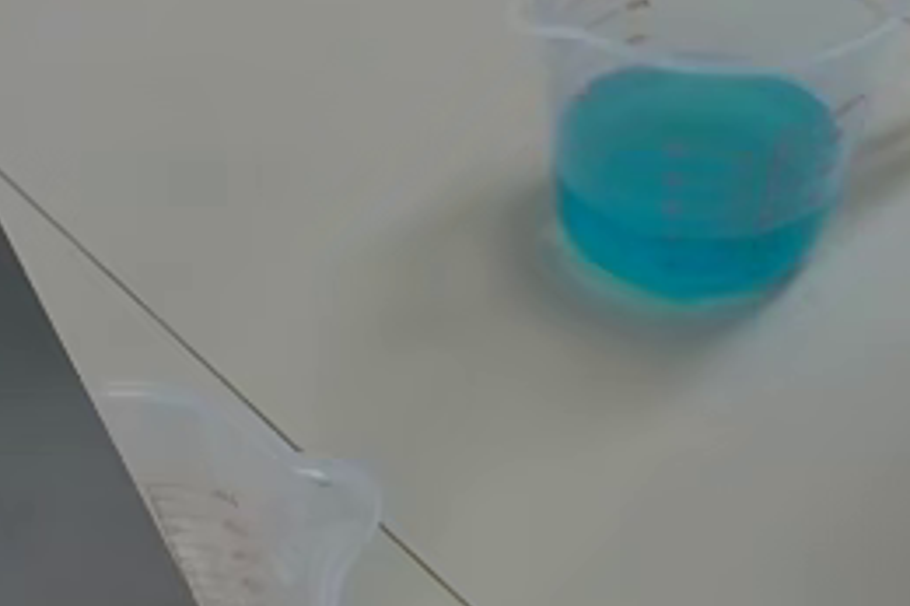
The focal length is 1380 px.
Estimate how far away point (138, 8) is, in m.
0.486
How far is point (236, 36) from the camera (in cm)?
47.0
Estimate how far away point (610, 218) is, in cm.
36.4
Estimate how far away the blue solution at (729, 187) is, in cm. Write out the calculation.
Actual size ≈ 7.1 cm
Opposite edges: (558, 177), (834, 194)
Apparent size = √((834 - 558)² + (194 - 177)²) = 277 px
Distance from the camera = focal length × actual size / apparent size = 1380 × 7.1 / 277 = 35.4 cm
